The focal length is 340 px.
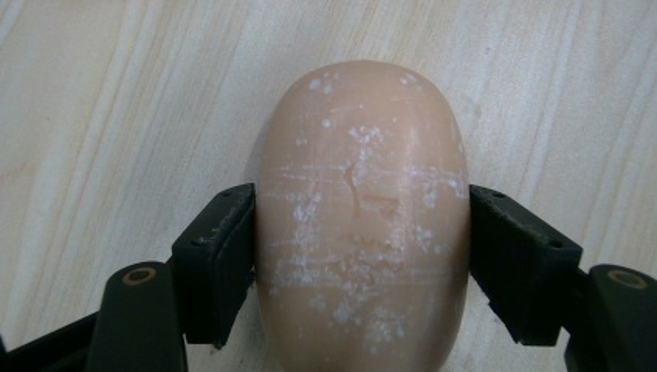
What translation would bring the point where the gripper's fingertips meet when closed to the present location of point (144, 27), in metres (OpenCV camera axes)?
(-0.072, -0.062, 0.000)

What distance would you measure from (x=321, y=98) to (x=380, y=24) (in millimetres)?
51

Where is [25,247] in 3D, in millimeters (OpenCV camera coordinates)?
(-100, 20, 110)

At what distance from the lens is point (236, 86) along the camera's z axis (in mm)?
112

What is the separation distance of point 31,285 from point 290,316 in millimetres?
96

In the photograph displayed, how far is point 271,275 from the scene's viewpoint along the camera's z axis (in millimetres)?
76

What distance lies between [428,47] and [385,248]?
3.00 inches

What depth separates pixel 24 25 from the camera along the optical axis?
0.374 feet

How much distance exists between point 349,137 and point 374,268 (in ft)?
0.095

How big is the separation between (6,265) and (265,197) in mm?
97

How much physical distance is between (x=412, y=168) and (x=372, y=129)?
0.012 metres

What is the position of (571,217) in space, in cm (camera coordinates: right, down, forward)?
(7.9, 1.0, 10.9)

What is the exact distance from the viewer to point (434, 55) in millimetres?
112

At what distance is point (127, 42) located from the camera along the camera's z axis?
113mm

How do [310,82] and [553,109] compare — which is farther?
[553,109]

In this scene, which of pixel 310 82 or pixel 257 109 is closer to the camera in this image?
pixel 310 82

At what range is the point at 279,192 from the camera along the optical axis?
0.077 metres

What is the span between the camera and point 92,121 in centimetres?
11.2

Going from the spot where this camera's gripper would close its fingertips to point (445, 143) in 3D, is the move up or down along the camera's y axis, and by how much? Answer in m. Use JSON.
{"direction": "up", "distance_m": 0.018}

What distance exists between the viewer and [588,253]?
0.355 ft

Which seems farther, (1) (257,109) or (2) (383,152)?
(1) (257,109)

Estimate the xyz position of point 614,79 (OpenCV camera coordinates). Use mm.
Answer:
(95, -36, 112)

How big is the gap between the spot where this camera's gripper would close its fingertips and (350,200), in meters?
0.042

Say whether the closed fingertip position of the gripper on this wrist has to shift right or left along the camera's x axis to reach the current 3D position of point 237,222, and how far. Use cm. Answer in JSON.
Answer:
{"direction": "left", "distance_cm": 3.0}

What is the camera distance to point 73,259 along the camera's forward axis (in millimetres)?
109
